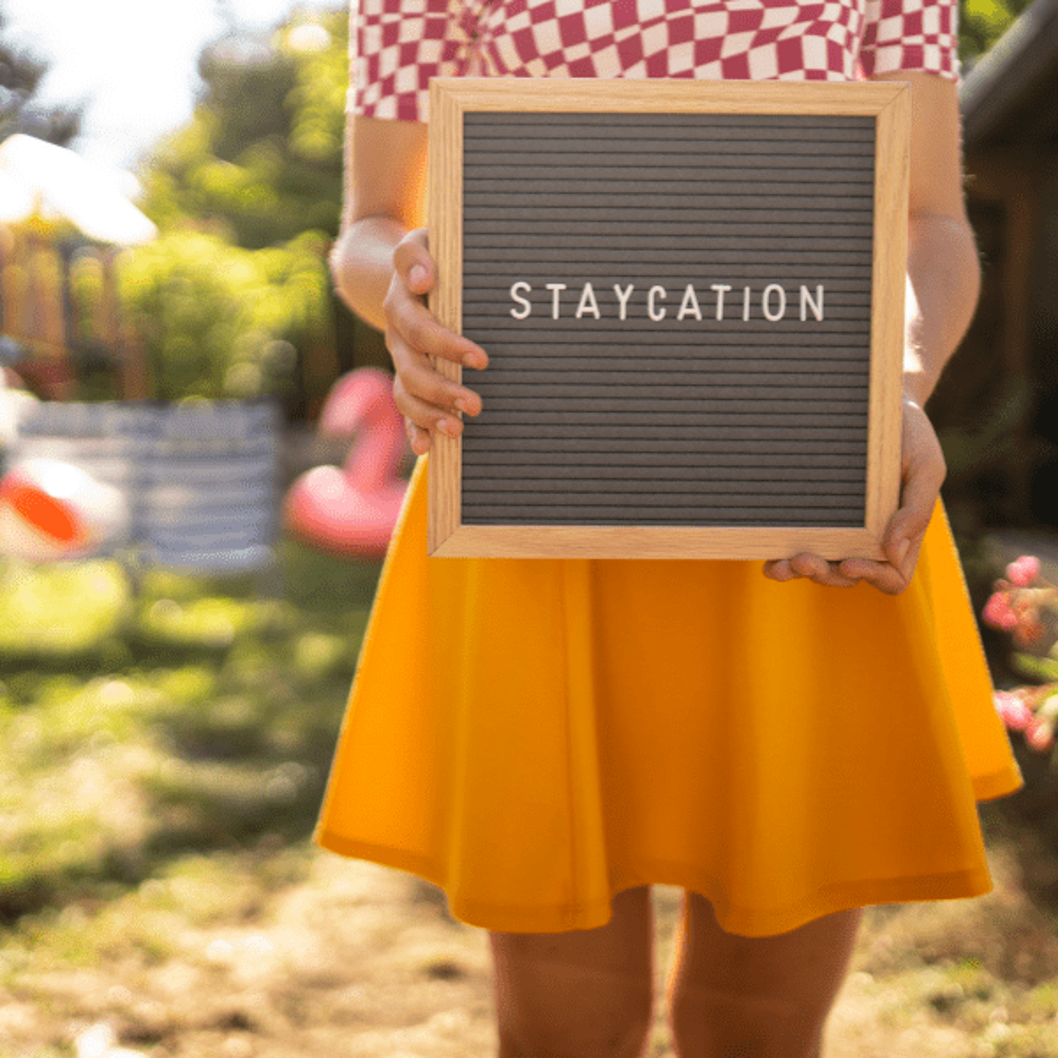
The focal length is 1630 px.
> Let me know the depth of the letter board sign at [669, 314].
I'd say 104.4 cm.
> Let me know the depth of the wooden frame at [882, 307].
I'd say 103.8 cm.
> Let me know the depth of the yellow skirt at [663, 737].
I'd say 118.4 cm.
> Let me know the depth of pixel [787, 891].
I'd say 113.3 cm.
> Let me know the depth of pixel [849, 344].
I'd say 104.5 cm.
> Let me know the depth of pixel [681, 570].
I'd say 116.6 cm.
